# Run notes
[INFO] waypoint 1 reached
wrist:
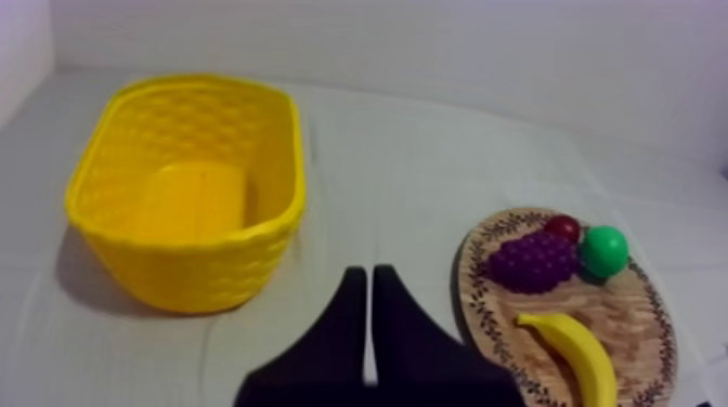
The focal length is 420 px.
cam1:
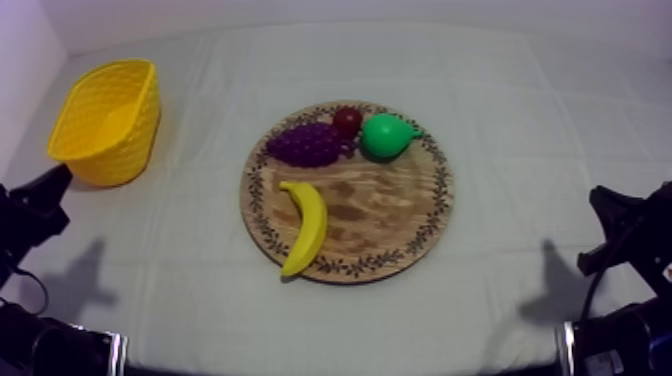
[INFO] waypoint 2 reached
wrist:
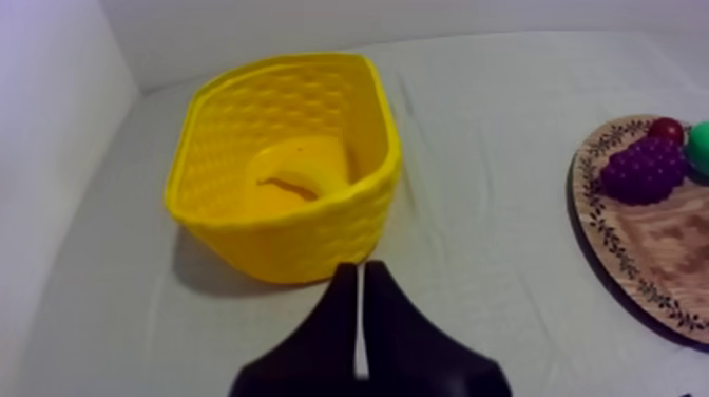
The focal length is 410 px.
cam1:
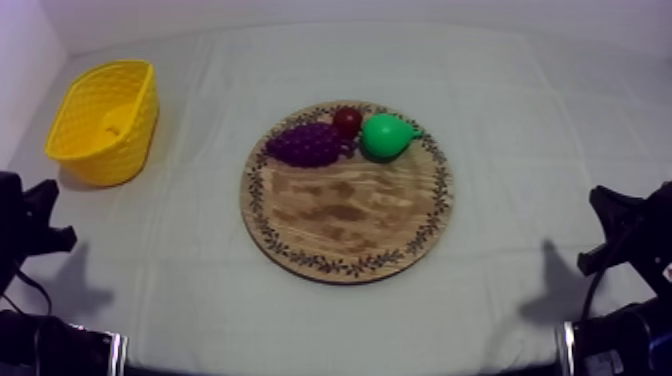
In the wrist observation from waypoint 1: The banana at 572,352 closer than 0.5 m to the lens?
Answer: Yes
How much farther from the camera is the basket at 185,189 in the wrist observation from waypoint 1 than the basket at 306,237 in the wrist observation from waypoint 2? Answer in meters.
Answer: 0.145 m
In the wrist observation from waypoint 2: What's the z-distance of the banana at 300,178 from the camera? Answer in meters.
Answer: 0.444 m
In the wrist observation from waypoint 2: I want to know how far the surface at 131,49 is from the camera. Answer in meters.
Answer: 0.638 m
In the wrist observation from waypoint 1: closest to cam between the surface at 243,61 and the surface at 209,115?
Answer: The surface at 209,115
